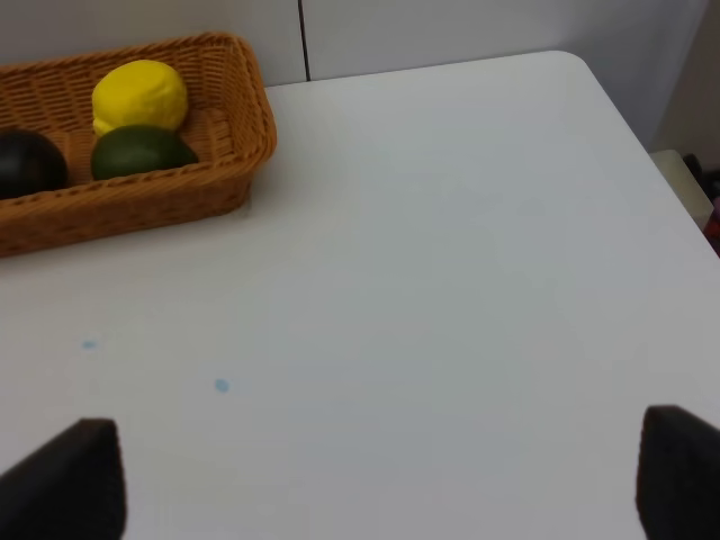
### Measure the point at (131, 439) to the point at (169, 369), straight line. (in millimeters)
50

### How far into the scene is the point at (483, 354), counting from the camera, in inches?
17.1

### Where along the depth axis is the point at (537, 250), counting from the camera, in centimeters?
48.9

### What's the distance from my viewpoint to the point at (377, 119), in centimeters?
60.3

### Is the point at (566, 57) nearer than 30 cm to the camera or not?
nope

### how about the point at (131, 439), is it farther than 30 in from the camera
nope

